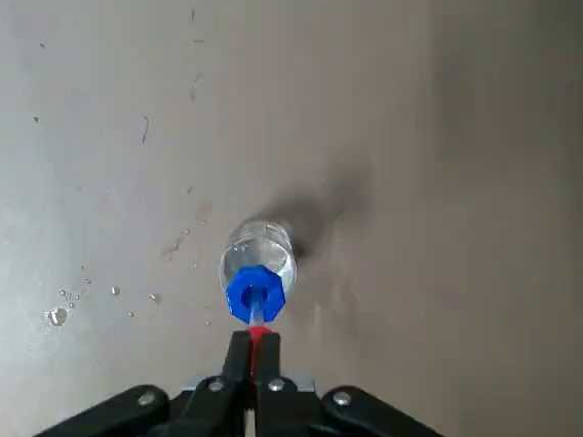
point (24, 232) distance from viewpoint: 32 cm
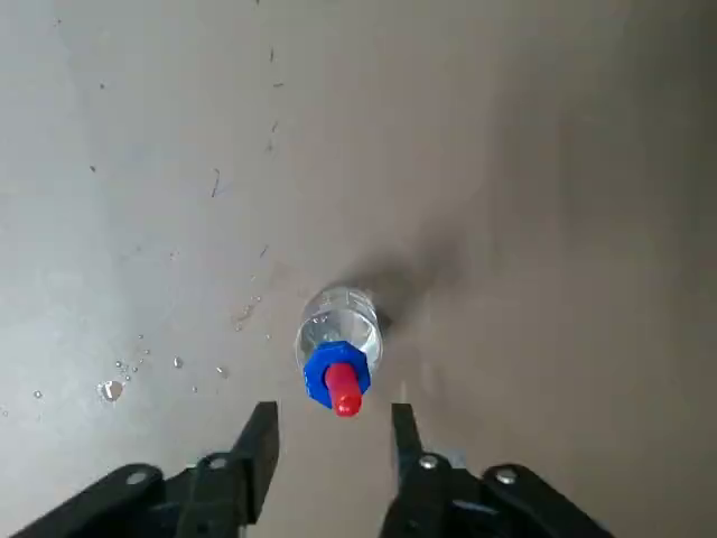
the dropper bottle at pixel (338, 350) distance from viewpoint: 23 cm
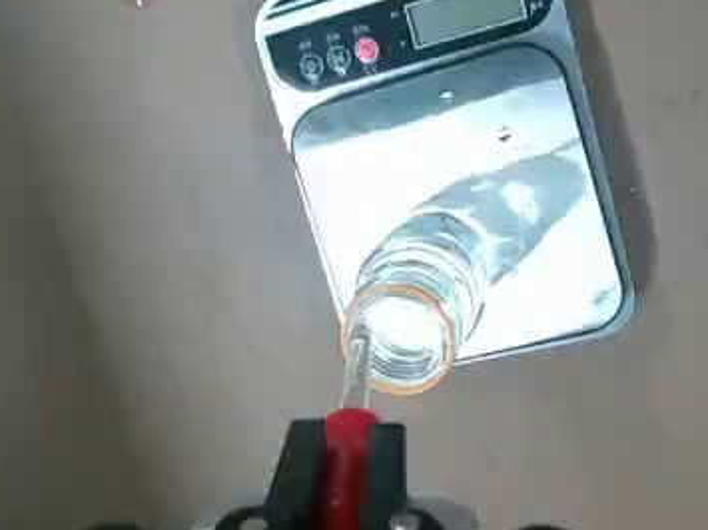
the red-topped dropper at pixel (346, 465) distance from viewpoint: 14 cm
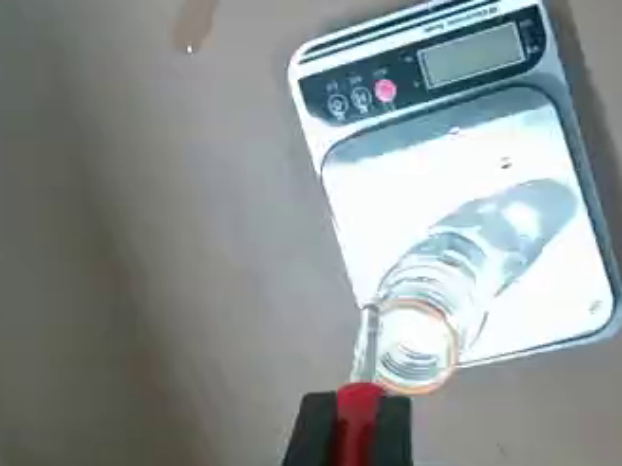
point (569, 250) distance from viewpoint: 37 cm
